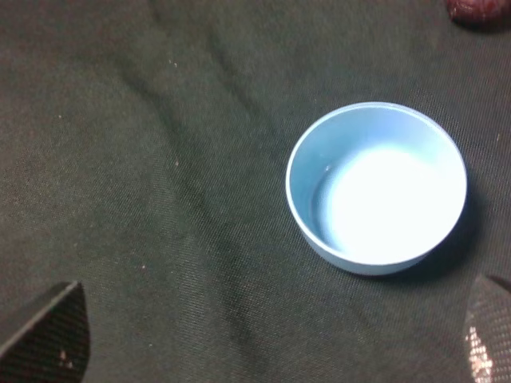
Set the gripper width for the bowl: how wide is it (cm)? Just the number. 11.4
How far away from the viewer does the bowl sit (cm)? Just the number. 36.7
